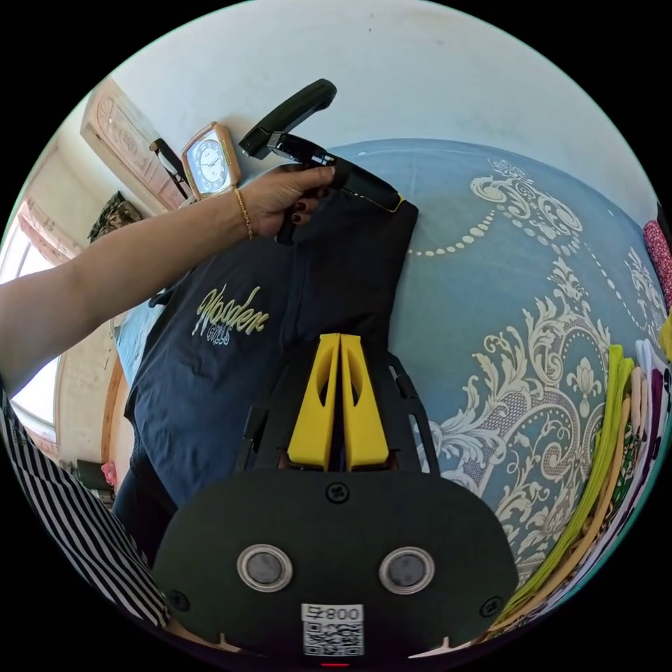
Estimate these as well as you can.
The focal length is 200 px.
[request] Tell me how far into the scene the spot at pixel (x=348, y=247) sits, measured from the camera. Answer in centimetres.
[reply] approx. 26.3 cm
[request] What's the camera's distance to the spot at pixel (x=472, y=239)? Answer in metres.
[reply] approx. 0.217 m
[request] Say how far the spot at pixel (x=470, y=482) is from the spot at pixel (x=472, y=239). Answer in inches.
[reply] approx. 11.6 in
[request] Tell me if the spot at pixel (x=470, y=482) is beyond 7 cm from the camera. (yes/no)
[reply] yes
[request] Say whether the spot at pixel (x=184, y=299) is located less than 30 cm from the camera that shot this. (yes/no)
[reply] no
